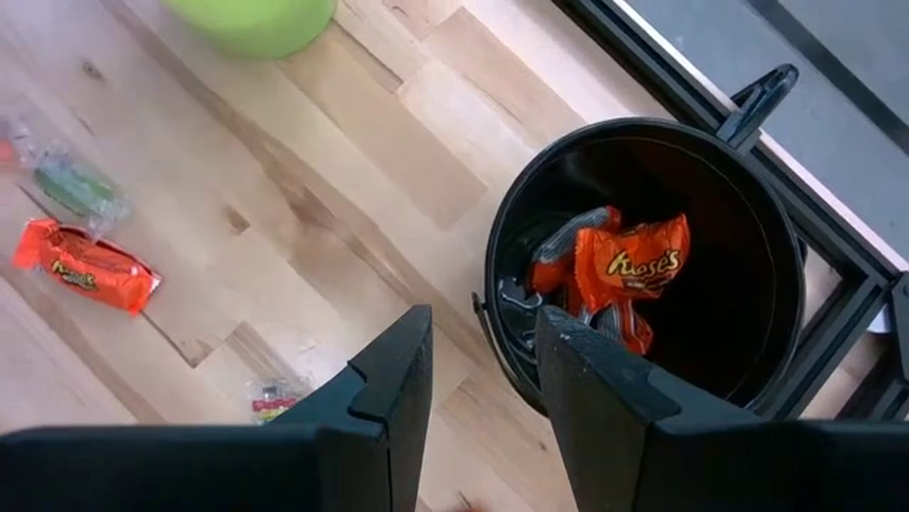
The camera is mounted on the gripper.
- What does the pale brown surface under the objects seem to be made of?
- It seems to be made of wood planks or strips.
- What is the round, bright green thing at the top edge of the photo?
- A green container, partly cut off
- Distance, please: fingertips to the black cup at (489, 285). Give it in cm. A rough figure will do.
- From the fingertips, the distance to the black cup at (489, 285) comes to 9 centimeters.
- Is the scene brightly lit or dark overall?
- Brightly lit
